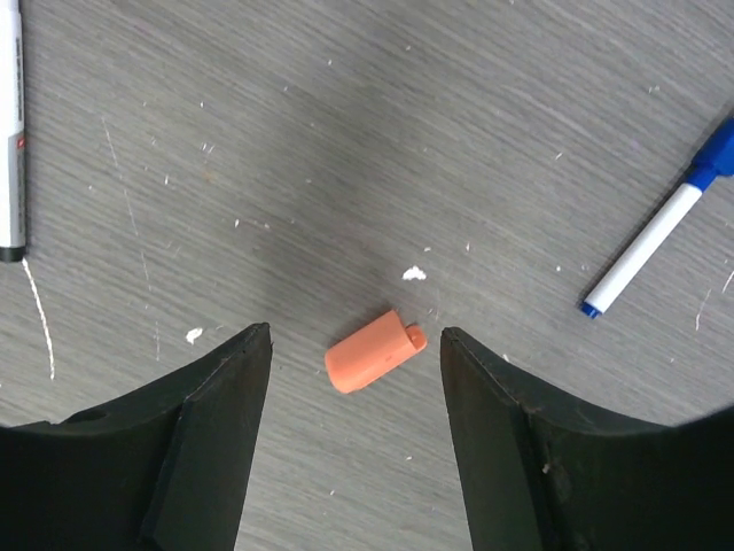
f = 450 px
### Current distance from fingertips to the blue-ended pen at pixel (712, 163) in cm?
17 cm

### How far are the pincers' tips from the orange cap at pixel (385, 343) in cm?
6 cm

